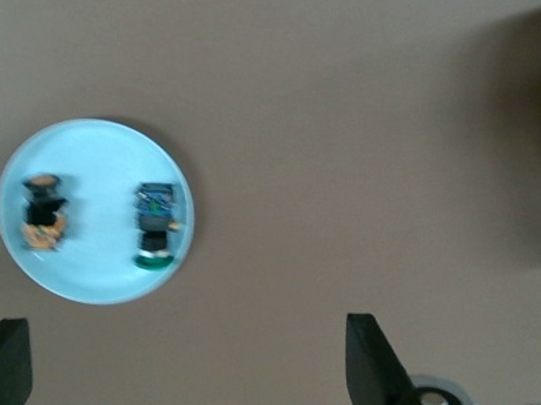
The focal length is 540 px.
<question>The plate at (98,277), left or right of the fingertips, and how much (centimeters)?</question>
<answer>left by 11.7</answer>
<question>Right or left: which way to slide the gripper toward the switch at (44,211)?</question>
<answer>left</answer>
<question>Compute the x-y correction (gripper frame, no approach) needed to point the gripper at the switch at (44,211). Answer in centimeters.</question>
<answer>left by 15.7, down by 4.7</answer>
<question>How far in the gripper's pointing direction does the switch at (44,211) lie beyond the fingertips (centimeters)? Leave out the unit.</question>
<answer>32.7</answer>
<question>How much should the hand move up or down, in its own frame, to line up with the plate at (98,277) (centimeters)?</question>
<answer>down by 12.4</answer>
